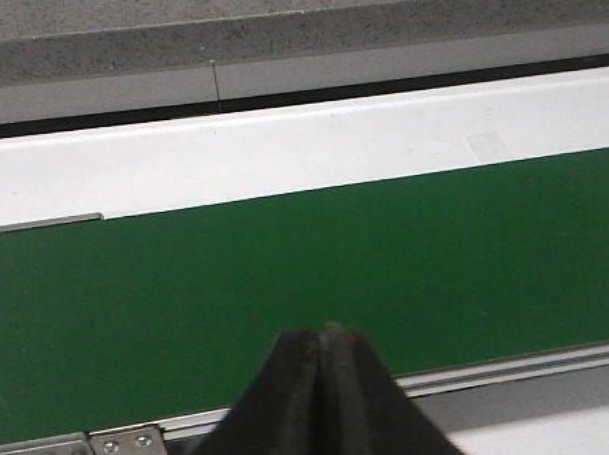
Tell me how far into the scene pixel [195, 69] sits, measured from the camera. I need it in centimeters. 58.9 centimeters.
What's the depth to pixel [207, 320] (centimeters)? 37.4 centimeters.
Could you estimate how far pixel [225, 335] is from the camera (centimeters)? 36.7 centimeters.
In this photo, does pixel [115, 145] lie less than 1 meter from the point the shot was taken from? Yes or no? Yes.
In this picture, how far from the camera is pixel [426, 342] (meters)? 0.358 meters.
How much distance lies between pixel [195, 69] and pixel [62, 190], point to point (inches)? 6.0 inches.
